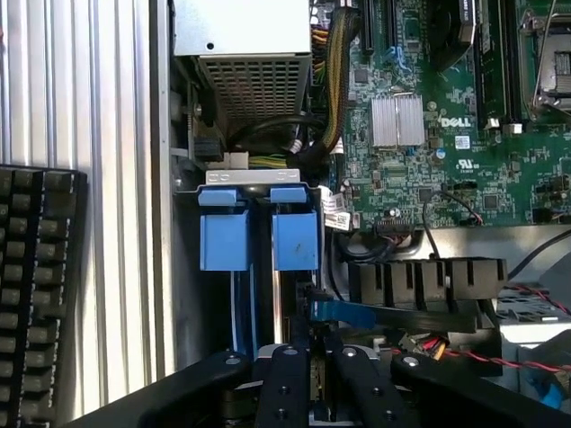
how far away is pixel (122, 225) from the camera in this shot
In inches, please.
12.7 in
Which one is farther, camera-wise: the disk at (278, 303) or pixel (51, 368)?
pixel (51, 368)
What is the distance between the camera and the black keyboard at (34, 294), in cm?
28.3 cm
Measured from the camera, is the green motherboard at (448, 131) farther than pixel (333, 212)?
yes
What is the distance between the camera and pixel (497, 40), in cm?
29.6 cm
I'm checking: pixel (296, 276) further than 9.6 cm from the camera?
yes
